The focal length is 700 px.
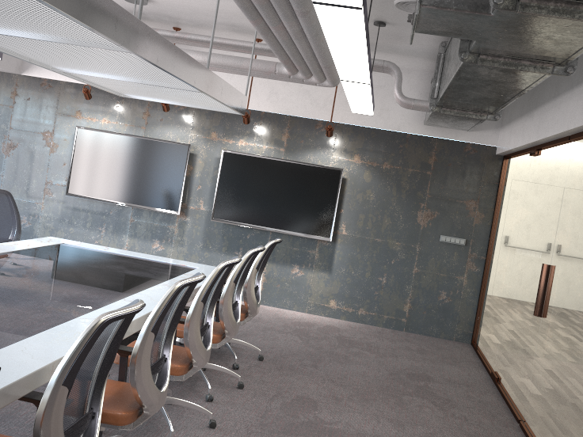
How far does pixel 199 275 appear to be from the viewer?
140 inches

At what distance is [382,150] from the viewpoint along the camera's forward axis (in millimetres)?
9083

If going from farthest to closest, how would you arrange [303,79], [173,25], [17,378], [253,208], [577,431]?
[253,208] > [173,25] > [303,79] > [577,431] > [17,378]

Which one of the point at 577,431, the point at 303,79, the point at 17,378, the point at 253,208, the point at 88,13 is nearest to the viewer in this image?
the point at 17,378

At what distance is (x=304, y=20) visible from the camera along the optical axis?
475 cm

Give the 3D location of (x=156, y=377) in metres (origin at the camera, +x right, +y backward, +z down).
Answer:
(-0.71, -3.71, 0.84)

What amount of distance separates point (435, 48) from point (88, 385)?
580cm

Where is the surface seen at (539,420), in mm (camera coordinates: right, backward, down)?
(1890, -5393, 1539)

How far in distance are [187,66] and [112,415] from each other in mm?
2639

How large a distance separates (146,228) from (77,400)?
22.5 feet

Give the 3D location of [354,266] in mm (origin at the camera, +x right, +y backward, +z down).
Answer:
(821, -9184, 624)

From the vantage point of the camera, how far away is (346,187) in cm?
916

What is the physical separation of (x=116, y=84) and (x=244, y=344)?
2.67 m

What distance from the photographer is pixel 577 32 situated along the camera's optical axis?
3522 millimetres

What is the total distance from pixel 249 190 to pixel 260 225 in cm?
48

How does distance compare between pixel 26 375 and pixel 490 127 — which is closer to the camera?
pixel 26 375

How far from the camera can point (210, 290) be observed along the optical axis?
435 centimetres

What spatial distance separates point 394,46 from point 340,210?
237 centimetres

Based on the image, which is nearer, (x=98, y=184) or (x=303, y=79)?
(x=303, y=79)

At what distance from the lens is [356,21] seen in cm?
308

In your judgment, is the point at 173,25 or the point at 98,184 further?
the point at 98,184

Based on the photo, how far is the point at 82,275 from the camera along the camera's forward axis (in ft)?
17.4

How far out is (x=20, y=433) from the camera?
412 centimetres
